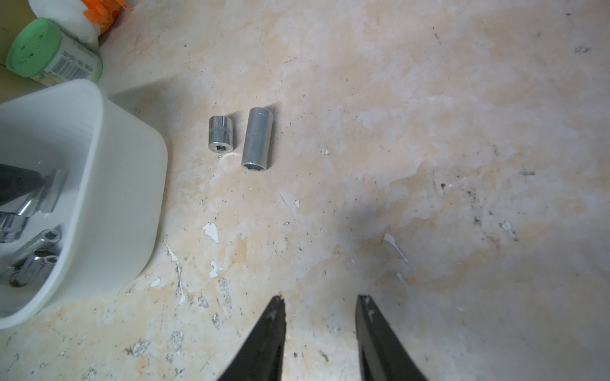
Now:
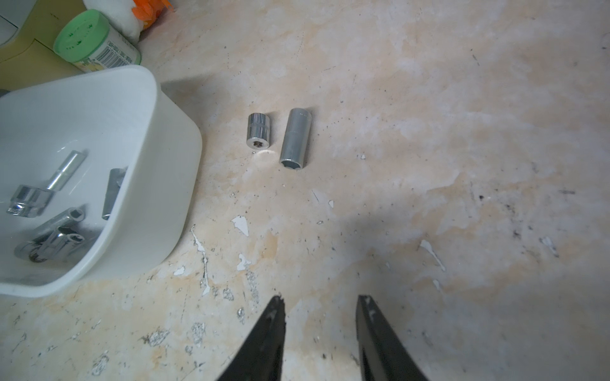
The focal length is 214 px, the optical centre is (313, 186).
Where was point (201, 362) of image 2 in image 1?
[181, 369]
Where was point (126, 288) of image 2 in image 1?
[107, 303]
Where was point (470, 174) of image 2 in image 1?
[432, 162]
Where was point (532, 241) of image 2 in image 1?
[492, 226]
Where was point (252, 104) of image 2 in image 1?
[215, 106]
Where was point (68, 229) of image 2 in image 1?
[44, 251]
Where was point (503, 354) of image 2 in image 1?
[463, 340]
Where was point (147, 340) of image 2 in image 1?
[130, 351]
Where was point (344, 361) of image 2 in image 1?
[314, 358]
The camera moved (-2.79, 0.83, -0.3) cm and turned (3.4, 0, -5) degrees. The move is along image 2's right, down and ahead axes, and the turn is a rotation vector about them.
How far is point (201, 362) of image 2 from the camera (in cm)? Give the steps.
Match in image 1: (181, 369)
Lens distortion: small, but non-square pixels can throw off triangulation
Depth: about 15.4 cm
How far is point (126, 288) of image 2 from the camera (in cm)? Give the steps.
Match in image 1: (107, 303)
Lens distortion: small, but non-square pixels can throw off triangulation
Depth: about 18.9 cm
